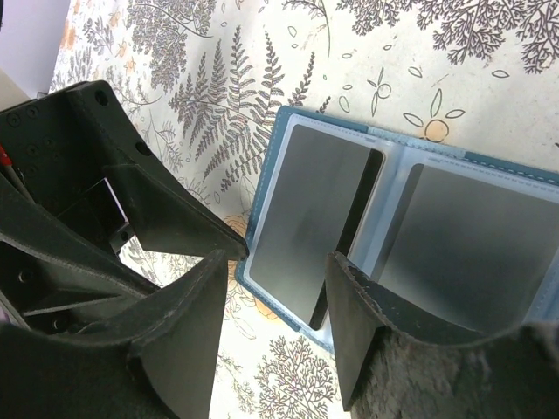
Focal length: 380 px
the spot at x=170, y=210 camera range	20 cm
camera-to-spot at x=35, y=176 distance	18 cm
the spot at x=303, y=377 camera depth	19 cm
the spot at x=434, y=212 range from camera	14 cm
